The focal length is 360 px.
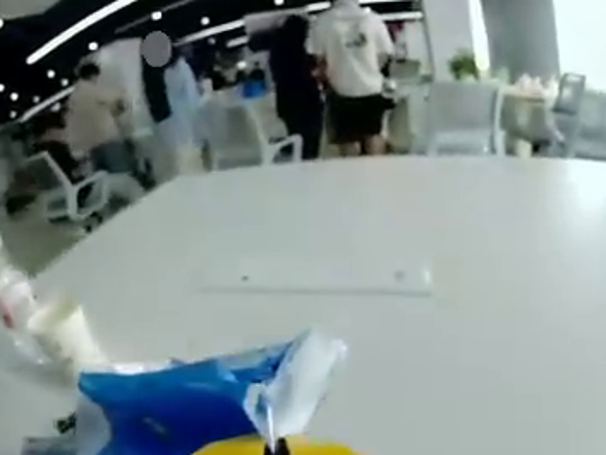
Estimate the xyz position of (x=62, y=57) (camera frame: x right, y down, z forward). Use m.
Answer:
(-3.334, -2.603, 4.000)

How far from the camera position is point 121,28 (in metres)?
4.224

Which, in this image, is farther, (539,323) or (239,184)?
(239,184)

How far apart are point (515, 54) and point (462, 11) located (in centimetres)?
102.8

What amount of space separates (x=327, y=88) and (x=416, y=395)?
8.041 ft

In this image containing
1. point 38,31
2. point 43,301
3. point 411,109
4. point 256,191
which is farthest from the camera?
point 38,31

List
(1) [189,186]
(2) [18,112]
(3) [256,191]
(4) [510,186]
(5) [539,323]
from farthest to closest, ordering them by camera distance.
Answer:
(2) [18,112] → (1) [189,186] → (3) [256,191] → (4) [510,186] → (5) [539,323]

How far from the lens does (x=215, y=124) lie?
2565 mm

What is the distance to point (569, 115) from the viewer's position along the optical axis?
6.433 feet

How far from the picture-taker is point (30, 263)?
2862 millimetres

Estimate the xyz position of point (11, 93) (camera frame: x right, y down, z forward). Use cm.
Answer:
(-402.8, -210.5, 369.5)

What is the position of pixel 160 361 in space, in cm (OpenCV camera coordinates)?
(-14.7, 13.6, 33.7)

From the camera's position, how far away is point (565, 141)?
5.938ft

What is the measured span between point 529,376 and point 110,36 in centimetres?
571.4

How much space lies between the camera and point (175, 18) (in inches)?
175.13

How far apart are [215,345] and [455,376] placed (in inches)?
9.25

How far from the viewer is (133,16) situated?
4.154 metres

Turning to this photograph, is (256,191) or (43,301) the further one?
(256,191)

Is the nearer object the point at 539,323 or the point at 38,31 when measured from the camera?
the point at 539,323

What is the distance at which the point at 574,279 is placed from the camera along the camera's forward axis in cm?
34.9

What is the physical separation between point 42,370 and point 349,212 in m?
0.525

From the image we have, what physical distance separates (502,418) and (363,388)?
118 millimetres

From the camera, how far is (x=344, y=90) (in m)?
2.359
